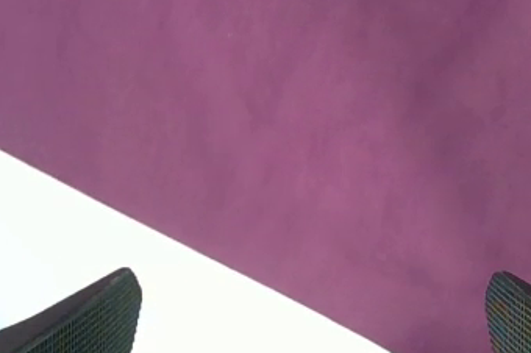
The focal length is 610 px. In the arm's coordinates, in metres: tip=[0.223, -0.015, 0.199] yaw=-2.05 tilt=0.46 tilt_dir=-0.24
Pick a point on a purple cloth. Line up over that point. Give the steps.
Purple cloth: pixel (388, 60)
Spot straight below the gripper: (356, 88)
Error right in the picture ≈ 0.015 m
Error up in the picture ≈ 0.016 m
Picture right, in the arm's axes = (cos(yaw), sin(yaw)) = (cos(-2.05), sin(-2.05)) = (-0.461, -0.887)
Picture up, in the arm's axes = (-sin(yaw), cos(yaw)) = (0.887, -0.461)
Move = error right * picture right + error up * picture up = 0.015 * (-0.461, -0.887) + 0.016 * (0.887, -0.461) = (0.007, -0.021) m
Goal = tip + move = (0.223, -0.015) + (0.007, -0.021) = (0.230, -0.036) m
Length of the move = sqrt(0.007^2 + (-0.021)^2) = 0.022 m
Lined up to begin with (within 0.02 m)? 0.022 >= 0.02, so no
